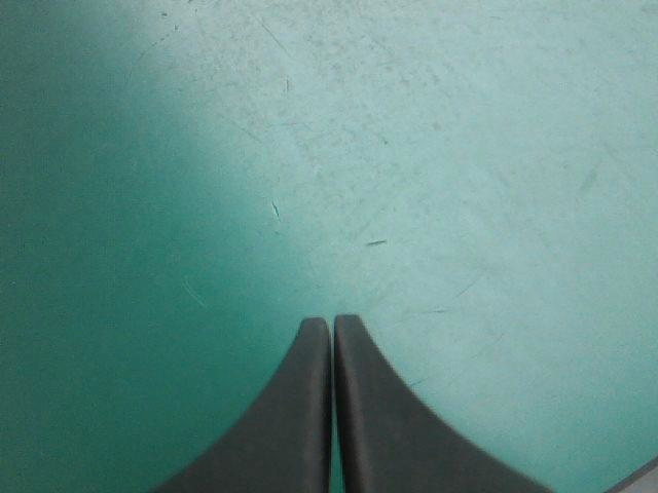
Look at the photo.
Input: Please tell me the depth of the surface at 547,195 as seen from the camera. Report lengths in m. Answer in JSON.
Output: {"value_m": 0.231}
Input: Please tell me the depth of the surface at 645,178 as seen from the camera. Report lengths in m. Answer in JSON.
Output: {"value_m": 0.228}
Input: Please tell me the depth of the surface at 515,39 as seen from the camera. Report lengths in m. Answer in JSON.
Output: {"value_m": 0.258}
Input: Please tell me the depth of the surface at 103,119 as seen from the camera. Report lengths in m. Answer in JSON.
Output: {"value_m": 0.273}
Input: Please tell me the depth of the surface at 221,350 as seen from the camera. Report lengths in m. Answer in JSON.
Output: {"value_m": 0.226}
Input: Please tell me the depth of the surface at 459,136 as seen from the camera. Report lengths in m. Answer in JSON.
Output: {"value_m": 0.246}
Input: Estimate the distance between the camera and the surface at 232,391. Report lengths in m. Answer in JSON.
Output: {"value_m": 0.220}
